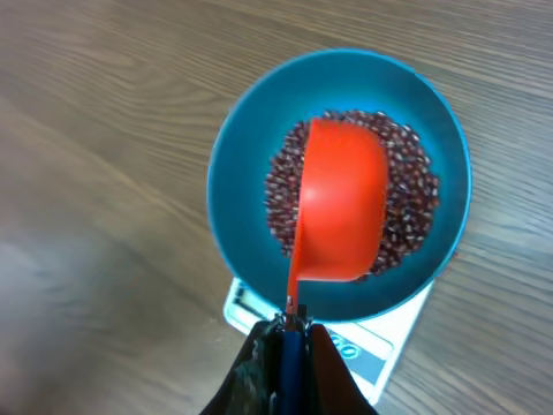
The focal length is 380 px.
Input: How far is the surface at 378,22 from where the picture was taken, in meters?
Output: 0.323m
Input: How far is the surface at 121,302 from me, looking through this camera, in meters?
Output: 0.421m
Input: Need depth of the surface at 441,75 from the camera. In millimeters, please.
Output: 296mm
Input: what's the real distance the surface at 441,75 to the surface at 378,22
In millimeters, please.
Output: 76mm
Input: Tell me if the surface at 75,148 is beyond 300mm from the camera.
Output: yes
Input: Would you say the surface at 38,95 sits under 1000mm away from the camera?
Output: yes
